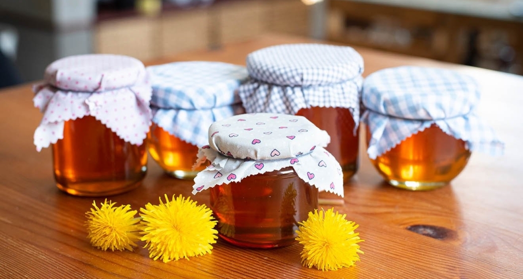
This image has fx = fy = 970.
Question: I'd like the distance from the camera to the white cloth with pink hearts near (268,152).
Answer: Approximately 60.8 cm.

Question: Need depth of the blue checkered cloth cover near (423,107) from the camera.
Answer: 70.2 cm.

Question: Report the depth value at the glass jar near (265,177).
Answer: It's roughly 61.9 cm from the lens.

